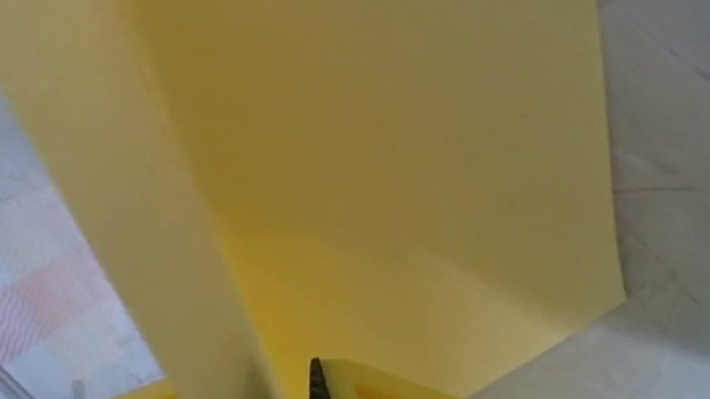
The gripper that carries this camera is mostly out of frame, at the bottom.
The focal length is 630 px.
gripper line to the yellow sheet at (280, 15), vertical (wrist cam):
up 4.6 cm
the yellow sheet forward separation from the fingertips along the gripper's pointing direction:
3.9 cm
